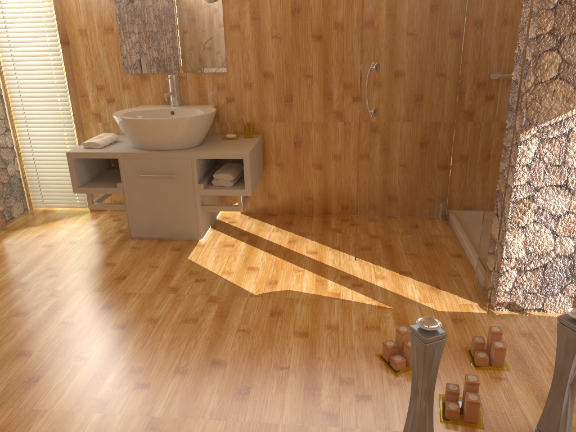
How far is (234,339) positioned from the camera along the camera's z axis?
2.17m

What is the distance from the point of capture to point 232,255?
296 centimetres

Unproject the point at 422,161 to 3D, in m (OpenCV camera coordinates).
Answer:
(0.82, -0.33, 3.03)

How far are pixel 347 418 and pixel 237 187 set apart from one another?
1689mm

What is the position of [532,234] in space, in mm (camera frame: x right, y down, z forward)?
(1055, 81, 2149)

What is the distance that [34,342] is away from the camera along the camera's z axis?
2175 mm

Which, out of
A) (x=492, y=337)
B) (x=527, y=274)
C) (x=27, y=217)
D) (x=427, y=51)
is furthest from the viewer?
(x=27, y=217)

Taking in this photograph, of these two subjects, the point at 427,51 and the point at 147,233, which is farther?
the point at 147,233

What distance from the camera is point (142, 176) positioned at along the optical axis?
9.94 ft

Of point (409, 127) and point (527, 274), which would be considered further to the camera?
point (409, 127)

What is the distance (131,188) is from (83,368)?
1.34 meters

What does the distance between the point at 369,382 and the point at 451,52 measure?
2037 millimetres

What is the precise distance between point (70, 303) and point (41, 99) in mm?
1702

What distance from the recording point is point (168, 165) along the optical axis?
301 cm

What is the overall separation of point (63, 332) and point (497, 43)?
9.45ft

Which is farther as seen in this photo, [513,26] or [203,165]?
[203,165]

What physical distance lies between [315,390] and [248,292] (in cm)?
79

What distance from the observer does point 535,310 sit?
7.46 ft

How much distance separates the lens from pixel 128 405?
180 cm

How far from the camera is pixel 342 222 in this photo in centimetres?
340

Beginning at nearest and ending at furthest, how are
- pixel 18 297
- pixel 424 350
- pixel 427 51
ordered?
pixel 424 350 < pixel 18 297 < pixel 427 51

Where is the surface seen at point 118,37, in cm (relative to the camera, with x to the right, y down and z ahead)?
(-110, -116, 325)

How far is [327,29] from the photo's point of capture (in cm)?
310
